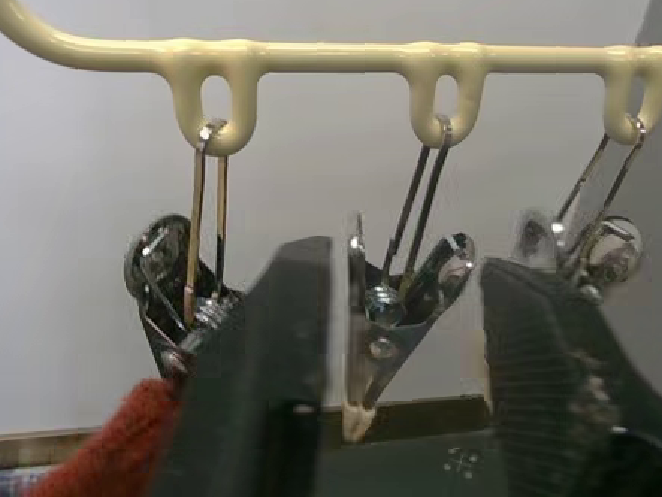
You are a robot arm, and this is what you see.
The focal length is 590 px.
I need to know which is nearer the camera, point column 425, row 49 or point column 305, row 484. Point column 305, row 484
Am I right that point column 604, row 30 is closer to the camera than point column 420, row 49, or not? No
distance camera point column 661, row 420 ~0.065m
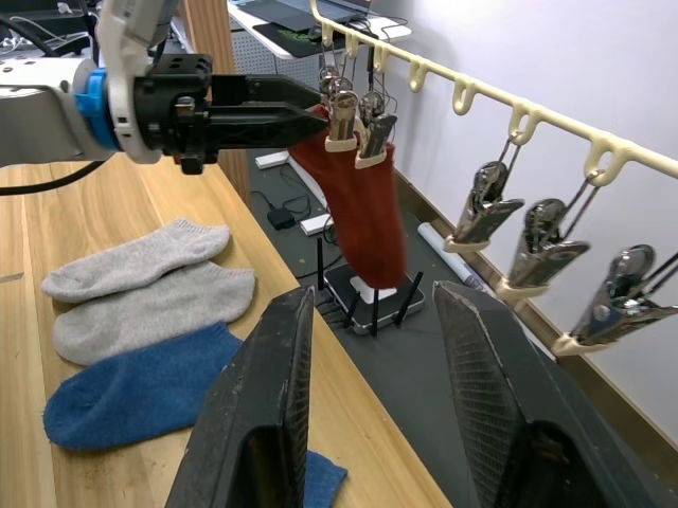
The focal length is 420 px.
I need to know which is nearer the camera, point column 42, row 260 or point column 135, row 416. Point column 135, row 416
Am I right that point column 192, row 82 is closer to the camera than point column 147, row 473, or not? Yes
distance camera point column 429, row 476 ~0.301m
